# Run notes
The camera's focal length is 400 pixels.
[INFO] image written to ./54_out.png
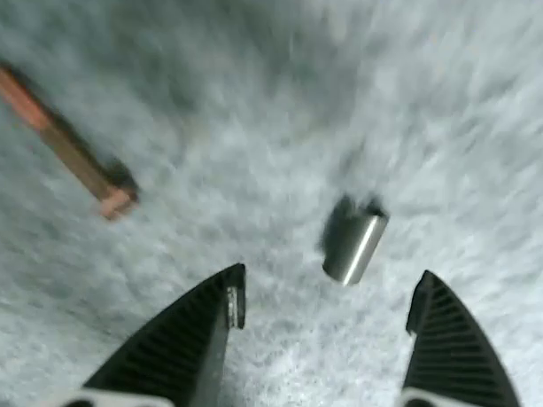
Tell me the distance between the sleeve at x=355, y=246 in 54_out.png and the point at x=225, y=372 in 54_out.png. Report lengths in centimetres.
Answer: 9.9
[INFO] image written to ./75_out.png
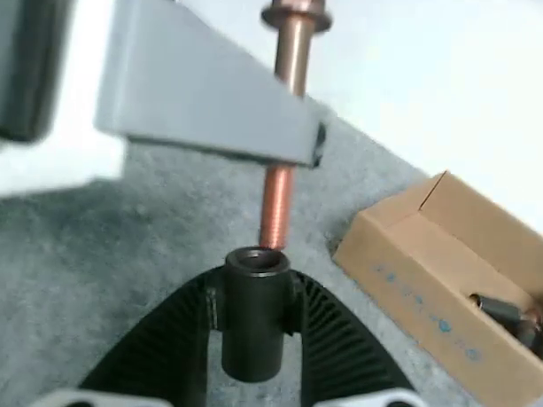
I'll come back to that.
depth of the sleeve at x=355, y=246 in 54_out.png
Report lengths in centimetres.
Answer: 17.1
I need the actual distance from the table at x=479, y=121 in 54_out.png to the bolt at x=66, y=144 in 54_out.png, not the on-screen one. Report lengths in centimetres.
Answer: 16.3
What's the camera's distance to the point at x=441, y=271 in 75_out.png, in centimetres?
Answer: 34.0
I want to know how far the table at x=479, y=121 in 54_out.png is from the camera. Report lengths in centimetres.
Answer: 15.7
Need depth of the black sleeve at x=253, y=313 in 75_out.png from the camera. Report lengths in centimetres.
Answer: 11.1
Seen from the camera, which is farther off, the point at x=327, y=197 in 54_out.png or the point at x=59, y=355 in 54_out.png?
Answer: point at x=59, y=355 in 54_out.png
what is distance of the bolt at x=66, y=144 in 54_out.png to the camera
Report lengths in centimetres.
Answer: 15.9
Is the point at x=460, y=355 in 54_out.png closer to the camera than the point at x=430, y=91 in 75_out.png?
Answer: Yes.
